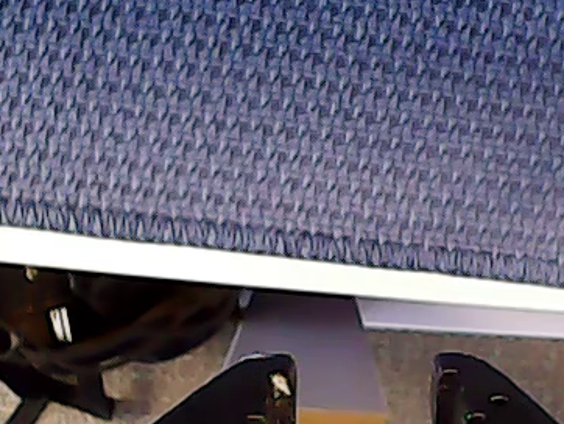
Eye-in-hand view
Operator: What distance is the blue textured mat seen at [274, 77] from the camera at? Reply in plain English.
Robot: Somewhere near 30.9 cm.
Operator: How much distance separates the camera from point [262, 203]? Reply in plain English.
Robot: The depth is 31.6 cm.
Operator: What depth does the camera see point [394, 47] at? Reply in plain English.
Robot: Estimated at 30.7 cm.
